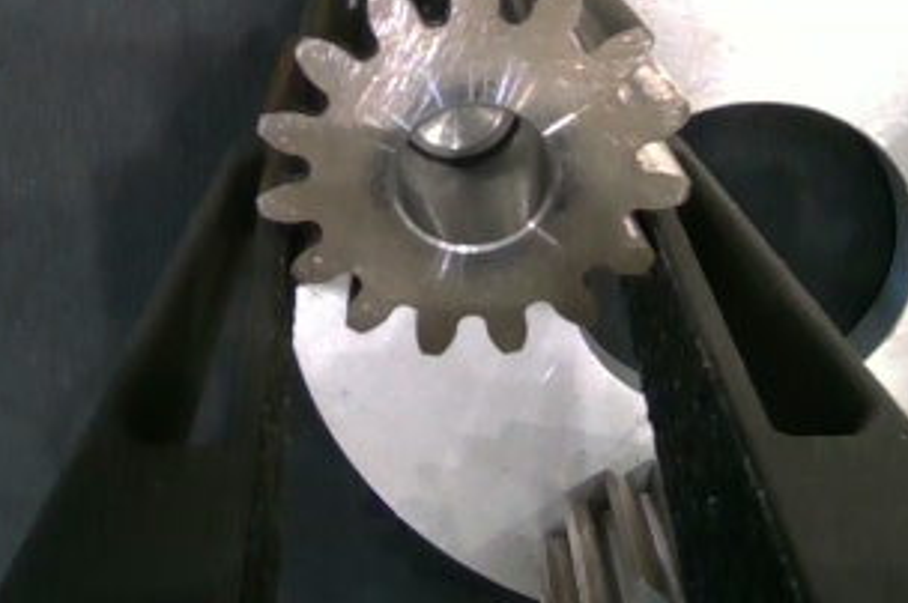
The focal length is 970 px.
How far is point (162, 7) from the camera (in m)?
0.144
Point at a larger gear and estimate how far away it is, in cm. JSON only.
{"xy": [482, 153], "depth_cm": 10.5}
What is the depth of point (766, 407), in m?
0.086
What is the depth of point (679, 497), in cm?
9.1
